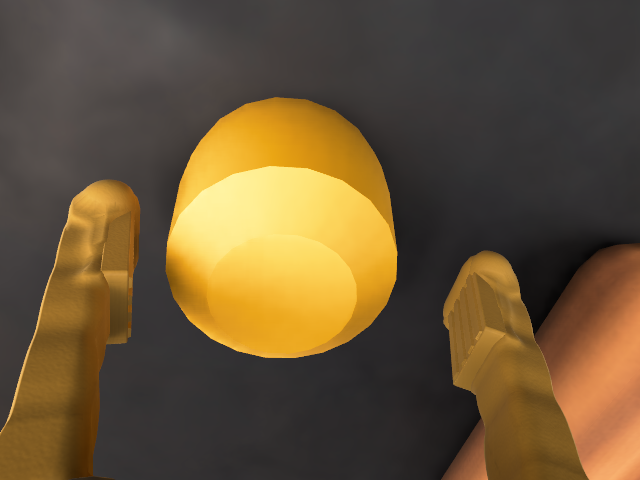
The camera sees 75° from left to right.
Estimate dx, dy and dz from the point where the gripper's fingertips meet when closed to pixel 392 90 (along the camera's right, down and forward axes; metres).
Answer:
(0.028, -0.053, 0.000)

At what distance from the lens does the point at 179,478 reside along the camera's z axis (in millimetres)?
235

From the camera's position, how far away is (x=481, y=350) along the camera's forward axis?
10.8 centimetres

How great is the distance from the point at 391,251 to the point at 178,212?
0.177ft

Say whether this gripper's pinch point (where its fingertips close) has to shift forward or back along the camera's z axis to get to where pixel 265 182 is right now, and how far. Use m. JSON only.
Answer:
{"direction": "back", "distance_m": 0.042}

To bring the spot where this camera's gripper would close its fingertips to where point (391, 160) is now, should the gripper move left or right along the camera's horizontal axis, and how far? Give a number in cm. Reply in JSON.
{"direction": "right", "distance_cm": 3.0}

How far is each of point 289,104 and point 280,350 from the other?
0.238ft

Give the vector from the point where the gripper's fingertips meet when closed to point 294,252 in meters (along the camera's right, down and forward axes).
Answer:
(-0.001, -0.002, -0.041)

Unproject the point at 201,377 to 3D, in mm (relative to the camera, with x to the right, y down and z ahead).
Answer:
(-56, 65, 196)

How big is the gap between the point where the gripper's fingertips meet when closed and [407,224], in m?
0.047

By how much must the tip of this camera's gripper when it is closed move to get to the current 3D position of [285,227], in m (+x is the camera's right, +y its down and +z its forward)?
(-0.003, -0.007, -0.044)

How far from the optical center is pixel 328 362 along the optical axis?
0.643ft

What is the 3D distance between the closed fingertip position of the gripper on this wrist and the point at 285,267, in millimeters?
40

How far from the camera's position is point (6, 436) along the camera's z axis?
5.7 centimetres

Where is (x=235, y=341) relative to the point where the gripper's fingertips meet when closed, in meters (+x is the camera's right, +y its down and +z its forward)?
(-0.017, 0.021, -0.028)

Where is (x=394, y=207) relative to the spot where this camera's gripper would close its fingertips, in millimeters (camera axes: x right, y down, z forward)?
(33, -17, 21)

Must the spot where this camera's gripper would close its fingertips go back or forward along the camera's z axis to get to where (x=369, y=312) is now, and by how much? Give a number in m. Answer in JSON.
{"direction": "back", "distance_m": 0.024}

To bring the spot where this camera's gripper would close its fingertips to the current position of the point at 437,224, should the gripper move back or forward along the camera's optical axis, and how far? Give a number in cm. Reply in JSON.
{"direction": "forward", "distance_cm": 2.6}

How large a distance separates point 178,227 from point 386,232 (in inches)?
1.98

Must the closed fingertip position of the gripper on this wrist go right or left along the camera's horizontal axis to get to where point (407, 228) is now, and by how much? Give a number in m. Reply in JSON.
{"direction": "right", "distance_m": 0.038}
